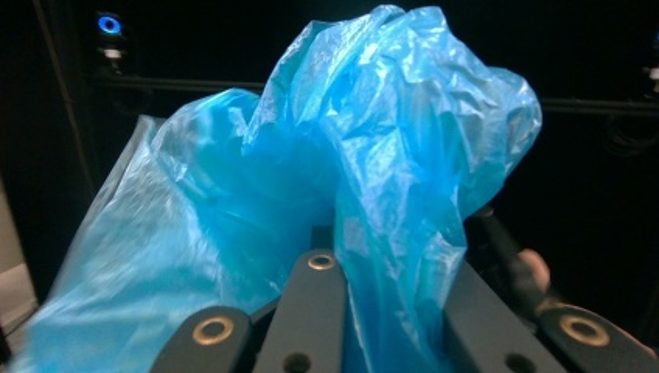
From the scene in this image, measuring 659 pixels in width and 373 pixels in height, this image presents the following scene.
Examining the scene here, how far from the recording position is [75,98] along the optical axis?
119.4 cm

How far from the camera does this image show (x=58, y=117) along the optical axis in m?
1.171

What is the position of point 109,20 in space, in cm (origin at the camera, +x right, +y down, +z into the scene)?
(-76.7, -58.0, 117.2)

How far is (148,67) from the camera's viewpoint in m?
1.250

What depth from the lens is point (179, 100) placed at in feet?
4.136

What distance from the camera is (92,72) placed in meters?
1.212

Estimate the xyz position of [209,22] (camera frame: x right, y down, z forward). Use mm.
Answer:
(-411, -565, 1156)

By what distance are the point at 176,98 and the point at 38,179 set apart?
552 millimetres

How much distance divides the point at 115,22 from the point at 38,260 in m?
0.918

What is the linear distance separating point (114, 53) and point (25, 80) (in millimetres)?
277

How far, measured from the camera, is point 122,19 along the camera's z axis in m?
1.195

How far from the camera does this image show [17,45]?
3.429 ft

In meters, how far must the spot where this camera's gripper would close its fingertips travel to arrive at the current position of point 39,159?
1.464

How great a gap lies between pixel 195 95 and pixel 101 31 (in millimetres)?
381

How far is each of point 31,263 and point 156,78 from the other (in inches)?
32.33

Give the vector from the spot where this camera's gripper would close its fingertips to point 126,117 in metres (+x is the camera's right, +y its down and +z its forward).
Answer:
(-0.810, -0.279, 1.215)

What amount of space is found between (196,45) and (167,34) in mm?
116

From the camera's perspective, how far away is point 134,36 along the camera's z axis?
3.991 ft

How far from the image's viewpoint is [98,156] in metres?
1.300

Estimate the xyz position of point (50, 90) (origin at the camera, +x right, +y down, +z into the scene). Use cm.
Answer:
(-94.6, -32.4, 113.7)
